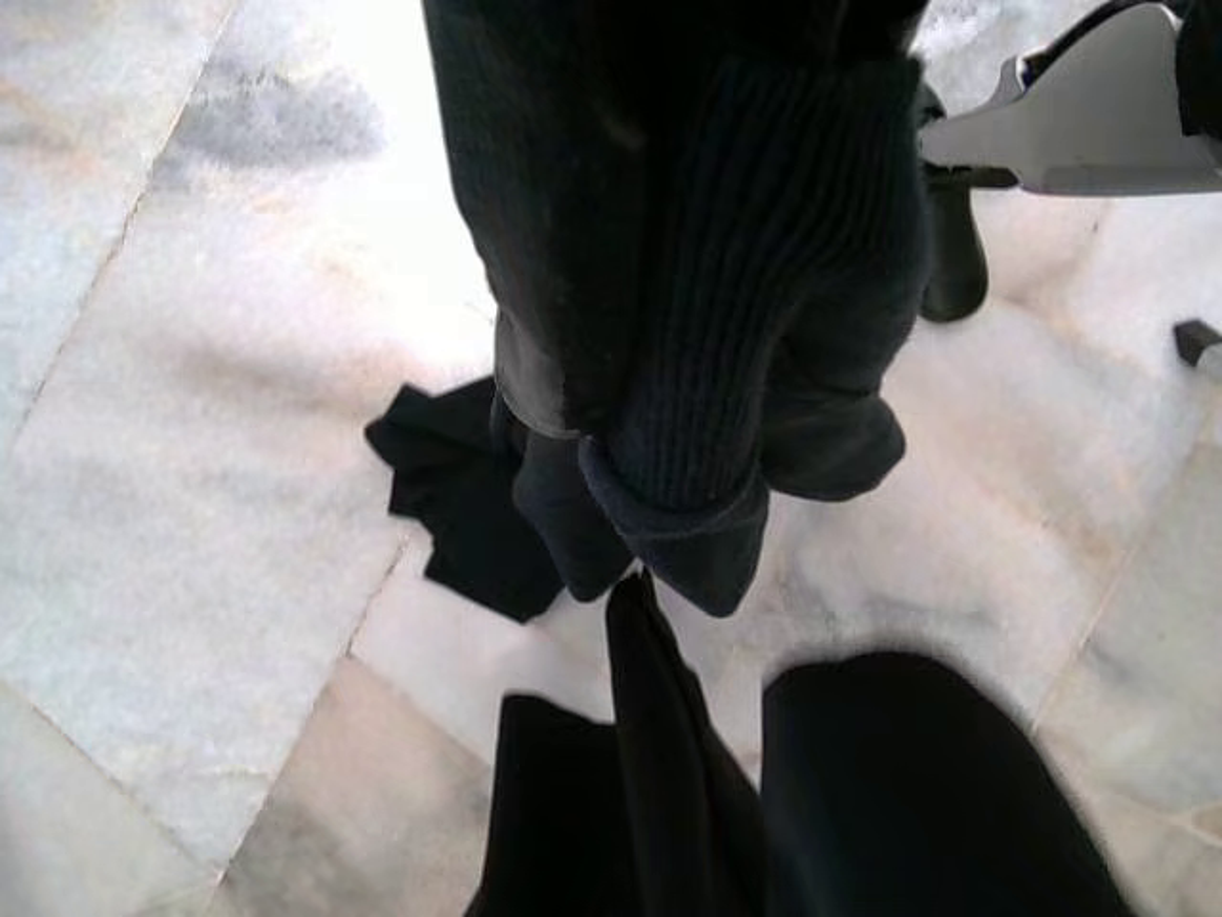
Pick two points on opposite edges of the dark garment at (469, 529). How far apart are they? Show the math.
Actual size ≈ 17.3 cm
Edges: (423, 394), (497, 609)
Size in the image = √((497 − 423)² + (609 − 394)²) = 227 px
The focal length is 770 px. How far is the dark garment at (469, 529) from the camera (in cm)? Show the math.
Depth = focal length × actual size / size in the image = 770 × 17.3 / 227 = 58.7 cm
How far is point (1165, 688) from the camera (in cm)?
60.7
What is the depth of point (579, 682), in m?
0.59
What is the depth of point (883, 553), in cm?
59.4
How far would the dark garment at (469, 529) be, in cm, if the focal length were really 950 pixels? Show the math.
Depth = focal length × actual size / size in the image = 950 × 17.3 / 227 = 72.4 cm
